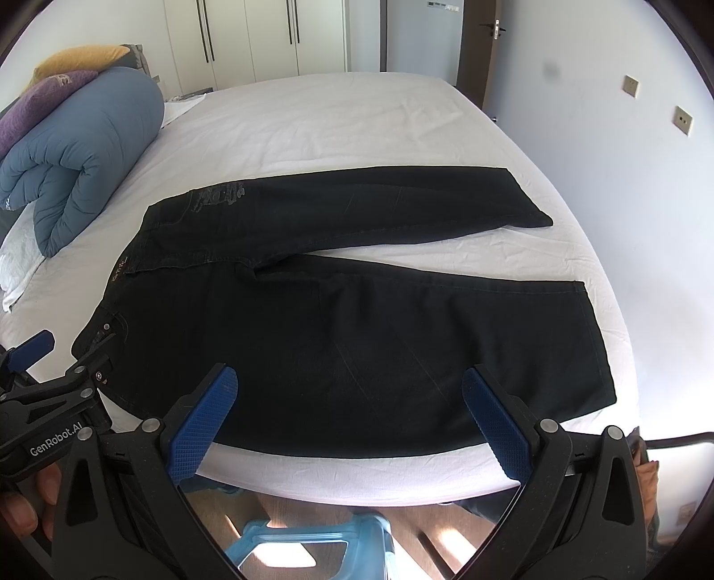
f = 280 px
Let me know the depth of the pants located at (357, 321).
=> 33.3 cm
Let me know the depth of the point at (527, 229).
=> 44.5 cm
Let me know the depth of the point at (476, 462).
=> 23.6 cm
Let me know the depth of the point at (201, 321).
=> 32.6 cm
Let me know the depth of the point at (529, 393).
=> 26.0 cm
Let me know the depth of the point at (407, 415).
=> 26.4 cm
